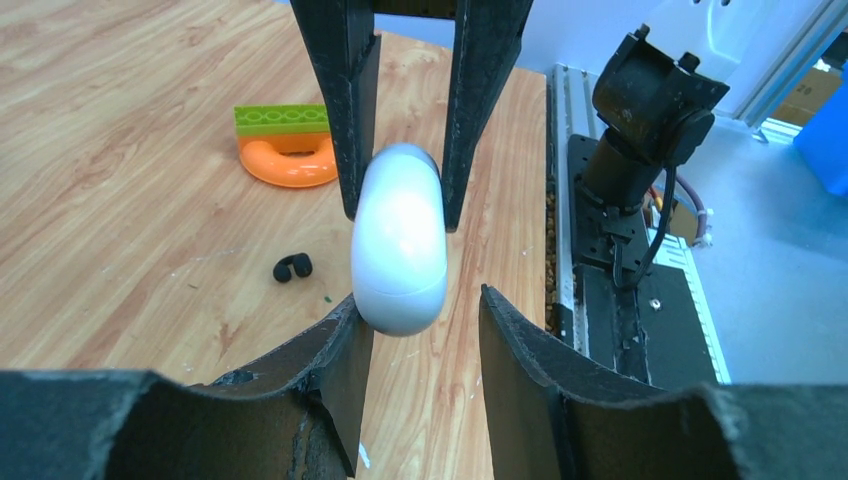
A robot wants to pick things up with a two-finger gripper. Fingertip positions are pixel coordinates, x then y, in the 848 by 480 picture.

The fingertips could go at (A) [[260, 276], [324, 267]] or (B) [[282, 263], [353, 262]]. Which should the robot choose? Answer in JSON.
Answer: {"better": "A", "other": "slips"}

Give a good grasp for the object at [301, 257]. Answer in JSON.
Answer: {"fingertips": [[256, 271], [330, 270]]}

